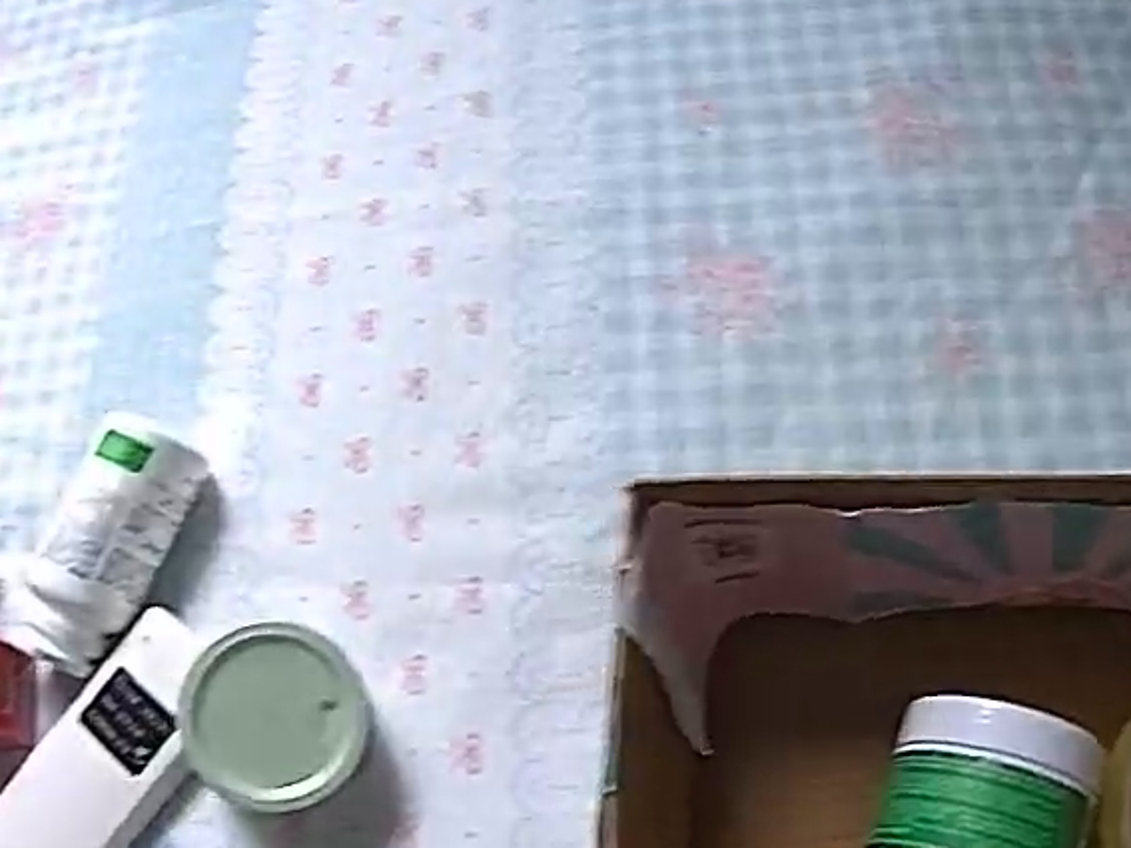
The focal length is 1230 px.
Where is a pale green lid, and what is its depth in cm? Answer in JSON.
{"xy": [278, 719], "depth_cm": 42.8}
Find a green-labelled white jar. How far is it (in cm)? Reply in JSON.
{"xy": [986, 799], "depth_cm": 34.3}
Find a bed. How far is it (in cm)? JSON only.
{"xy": [756, 140], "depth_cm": 52.2}
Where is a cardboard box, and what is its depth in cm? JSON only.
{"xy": [657, 779], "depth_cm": 37.7}
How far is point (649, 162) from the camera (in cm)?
52.8
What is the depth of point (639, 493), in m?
0.367
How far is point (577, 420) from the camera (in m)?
0.489
